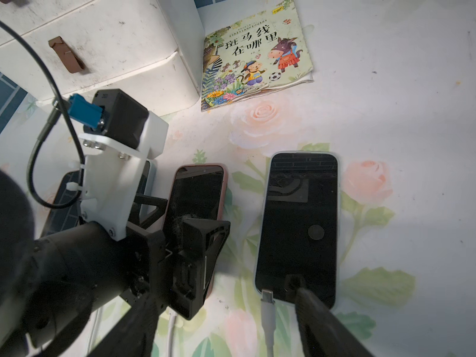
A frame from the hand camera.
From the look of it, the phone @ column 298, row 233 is 0.201 meters from the camera.
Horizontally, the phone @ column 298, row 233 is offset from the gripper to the right.
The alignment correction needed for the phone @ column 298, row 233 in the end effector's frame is 0.076 meters to the right and 0.042 meters down.
